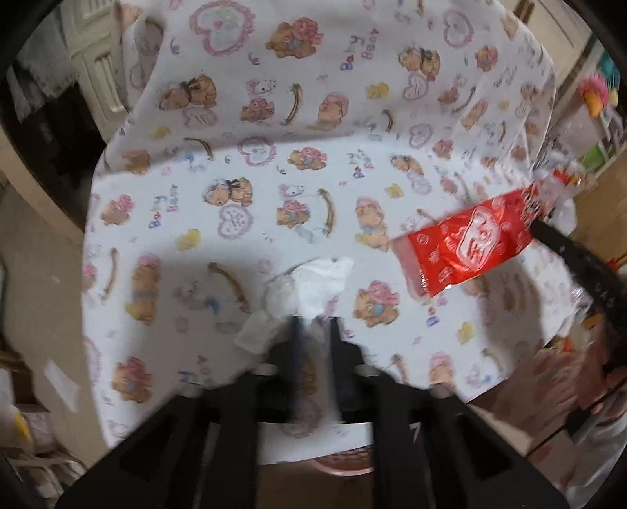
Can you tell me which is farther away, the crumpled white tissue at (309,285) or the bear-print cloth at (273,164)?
the bear-print cloth

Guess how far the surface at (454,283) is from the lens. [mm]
150 millimeters

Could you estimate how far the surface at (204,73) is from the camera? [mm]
95 millimeters

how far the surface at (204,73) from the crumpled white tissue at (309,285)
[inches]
5.6 inches

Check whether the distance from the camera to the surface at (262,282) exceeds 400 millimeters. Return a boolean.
false

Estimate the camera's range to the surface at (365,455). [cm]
11.2 centimeters

